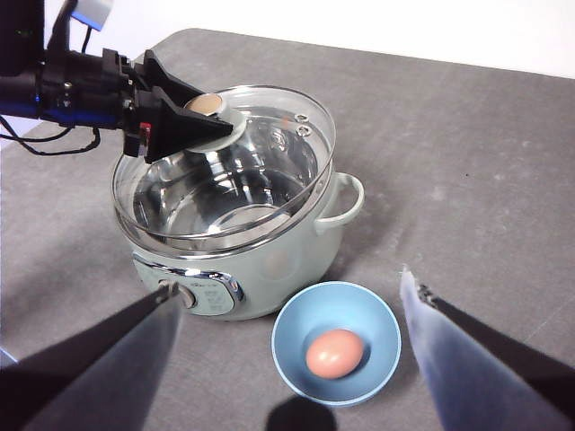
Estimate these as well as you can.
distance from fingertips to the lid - 40.4cm
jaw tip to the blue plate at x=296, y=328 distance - 29.9cm
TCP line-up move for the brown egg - right by 3.8cm, down by 19.0cm
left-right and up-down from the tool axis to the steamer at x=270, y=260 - left by 2.2cm, down by 10.6cm
